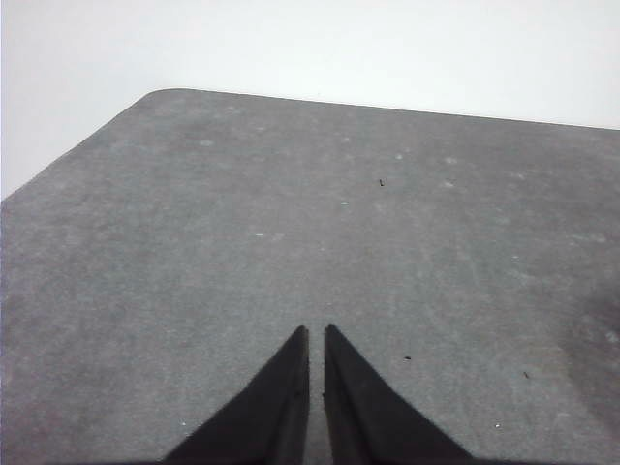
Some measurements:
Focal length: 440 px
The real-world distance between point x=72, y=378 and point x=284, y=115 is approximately 48.4 centimeters.
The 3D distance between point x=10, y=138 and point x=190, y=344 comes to 69.2 centimeters.
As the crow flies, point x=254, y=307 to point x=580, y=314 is 23.8 centimeters.
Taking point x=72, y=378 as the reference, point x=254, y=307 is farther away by 5.8 centimeters.
